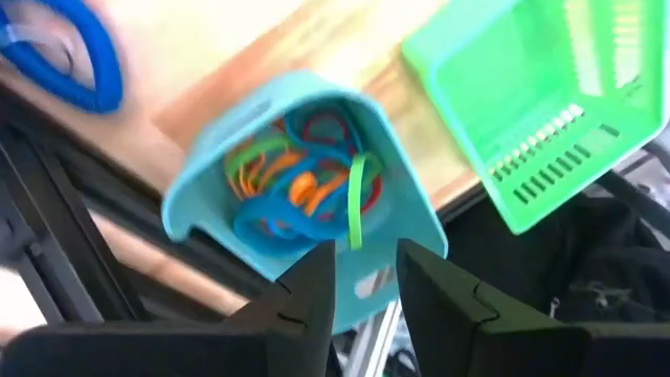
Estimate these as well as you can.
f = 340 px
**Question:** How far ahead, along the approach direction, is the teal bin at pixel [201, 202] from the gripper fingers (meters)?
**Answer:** I'd say 0.062 m.

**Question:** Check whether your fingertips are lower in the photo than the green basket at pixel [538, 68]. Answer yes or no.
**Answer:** Yes.

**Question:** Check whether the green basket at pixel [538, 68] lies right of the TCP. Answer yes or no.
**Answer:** yes

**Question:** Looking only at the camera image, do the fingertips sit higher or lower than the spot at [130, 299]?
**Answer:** In the camera image, the fingertips appear higher than the spot at [130, 299].

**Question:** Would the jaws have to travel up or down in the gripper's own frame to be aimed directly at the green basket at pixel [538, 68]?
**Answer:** The gripper should go up.

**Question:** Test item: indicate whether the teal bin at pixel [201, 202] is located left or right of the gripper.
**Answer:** Left.

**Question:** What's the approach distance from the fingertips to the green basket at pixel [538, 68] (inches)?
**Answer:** 5.6 in ahead.

